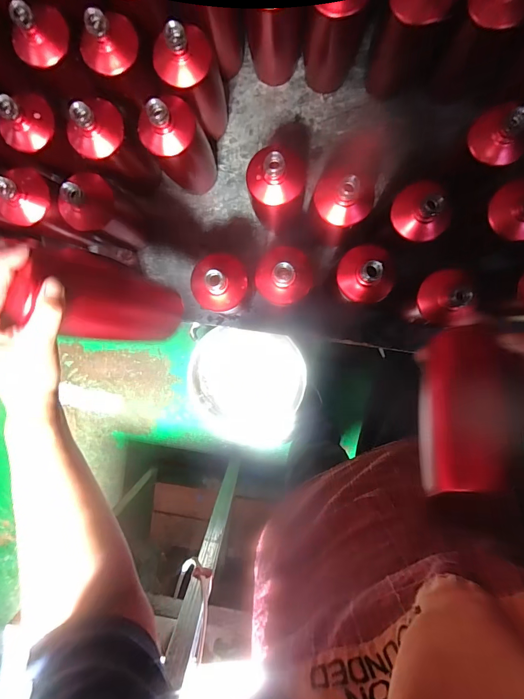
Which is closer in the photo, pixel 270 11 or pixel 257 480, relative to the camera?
pixel 270 11

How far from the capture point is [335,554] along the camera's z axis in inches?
15.98

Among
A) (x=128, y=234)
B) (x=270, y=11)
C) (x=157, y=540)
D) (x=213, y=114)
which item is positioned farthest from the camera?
(x=157, y=540)

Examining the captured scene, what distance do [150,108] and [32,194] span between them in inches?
7.82

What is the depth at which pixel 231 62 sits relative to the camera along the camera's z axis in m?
0.587

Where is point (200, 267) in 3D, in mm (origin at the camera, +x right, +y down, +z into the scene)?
(-86, -114, 500)

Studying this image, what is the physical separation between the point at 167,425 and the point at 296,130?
3.223 feet

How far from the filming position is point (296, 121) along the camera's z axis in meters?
0.626

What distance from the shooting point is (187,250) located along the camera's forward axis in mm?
666

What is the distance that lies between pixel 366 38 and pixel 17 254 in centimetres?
61.9

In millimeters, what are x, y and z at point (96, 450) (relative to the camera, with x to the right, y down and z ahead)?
(-582, 357, 1270)

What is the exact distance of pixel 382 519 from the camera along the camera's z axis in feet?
1.402

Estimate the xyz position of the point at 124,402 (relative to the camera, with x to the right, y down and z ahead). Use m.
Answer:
(-0.481, 0.186, 1.262)

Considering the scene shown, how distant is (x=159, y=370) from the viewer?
1240 mm

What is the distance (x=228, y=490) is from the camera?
0.989m

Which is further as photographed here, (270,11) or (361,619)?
(270,11)

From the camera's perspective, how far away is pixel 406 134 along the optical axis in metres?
0.617

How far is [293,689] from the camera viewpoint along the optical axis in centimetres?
20.5

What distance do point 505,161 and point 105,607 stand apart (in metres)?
0.673

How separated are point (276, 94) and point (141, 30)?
228mm

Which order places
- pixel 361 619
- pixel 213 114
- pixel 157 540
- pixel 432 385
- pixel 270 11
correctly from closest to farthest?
pixel 361 619
pixel 432 385
pixel 270 11
pixel 213 114
pixel 157 540

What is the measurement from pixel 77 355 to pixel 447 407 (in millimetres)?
1219

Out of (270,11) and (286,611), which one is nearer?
(286,611)
